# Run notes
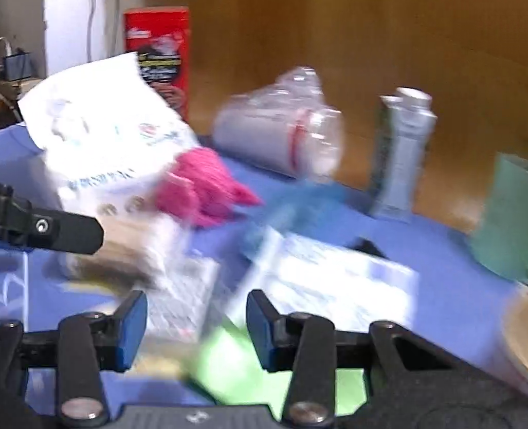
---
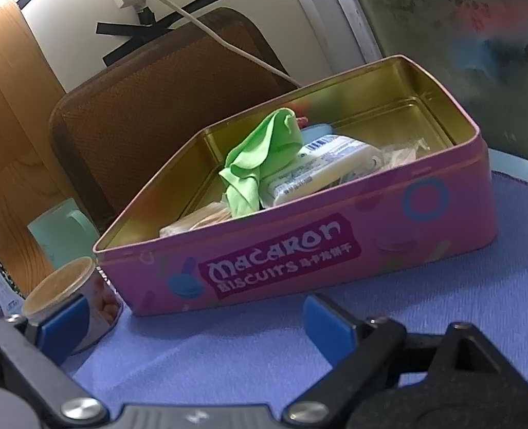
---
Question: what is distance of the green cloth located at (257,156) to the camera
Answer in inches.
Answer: 11.4 inches

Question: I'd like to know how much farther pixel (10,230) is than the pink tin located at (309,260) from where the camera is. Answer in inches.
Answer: 11.2 inches

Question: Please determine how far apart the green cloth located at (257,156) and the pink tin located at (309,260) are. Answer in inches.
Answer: 3.7 inches

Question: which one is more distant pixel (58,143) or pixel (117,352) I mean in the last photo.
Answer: pixel (58,143)

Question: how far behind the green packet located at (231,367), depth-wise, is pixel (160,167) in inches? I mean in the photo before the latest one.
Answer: 4.9 inches

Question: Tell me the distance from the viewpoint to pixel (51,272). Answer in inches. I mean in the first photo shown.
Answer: 9.1 inches

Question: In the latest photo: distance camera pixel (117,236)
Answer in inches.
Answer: 12.6 inches

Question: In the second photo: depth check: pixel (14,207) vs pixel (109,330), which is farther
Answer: pixel (14,207)

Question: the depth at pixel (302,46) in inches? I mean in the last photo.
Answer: 24.0 inches

